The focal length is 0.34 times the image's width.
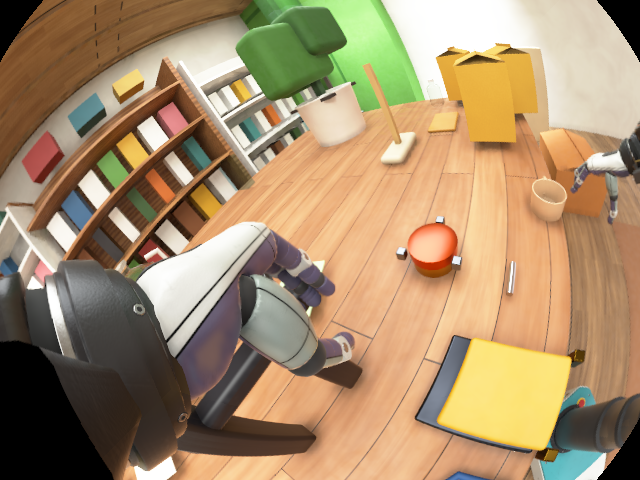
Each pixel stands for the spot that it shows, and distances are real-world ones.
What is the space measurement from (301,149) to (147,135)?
1.494 metres

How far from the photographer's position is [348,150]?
1.130 metres

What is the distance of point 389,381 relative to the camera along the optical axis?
0.319 metres

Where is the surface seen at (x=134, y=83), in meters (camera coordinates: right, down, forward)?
(-1.771, -1.494, 1.180)

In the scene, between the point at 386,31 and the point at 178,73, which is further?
the point at 386,31

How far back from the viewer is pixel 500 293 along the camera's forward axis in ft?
1.029

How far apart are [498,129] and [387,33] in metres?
2.223

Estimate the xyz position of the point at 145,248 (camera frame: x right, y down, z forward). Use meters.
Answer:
(-1.619, 0.079, 1.601)

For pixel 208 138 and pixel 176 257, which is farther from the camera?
pixel 208 138

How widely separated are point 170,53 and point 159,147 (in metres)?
1.677

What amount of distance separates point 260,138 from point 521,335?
267.1 centimetres

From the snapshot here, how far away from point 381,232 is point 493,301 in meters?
0.345

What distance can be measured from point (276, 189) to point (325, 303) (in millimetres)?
864

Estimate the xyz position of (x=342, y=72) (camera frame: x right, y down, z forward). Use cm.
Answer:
(29.7, -220.8, 231.8)

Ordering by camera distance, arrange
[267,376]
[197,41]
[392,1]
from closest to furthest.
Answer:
[267,376], [392,1], [197,41]

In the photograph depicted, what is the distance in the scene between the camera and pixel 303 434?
0.269 m

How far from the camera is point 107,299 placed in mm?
31

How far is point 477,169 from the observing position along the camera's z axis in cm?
56.1

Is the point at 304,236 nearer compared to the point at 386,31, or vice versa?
the point at 304,236

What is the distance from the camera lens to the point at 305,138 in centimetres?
182.3

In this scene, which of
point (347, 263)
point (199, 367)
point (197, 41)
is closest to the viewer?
point (199, 367)

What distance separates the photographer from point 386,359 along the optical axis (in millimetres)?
352

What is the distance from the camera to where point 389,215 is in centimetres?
62.0
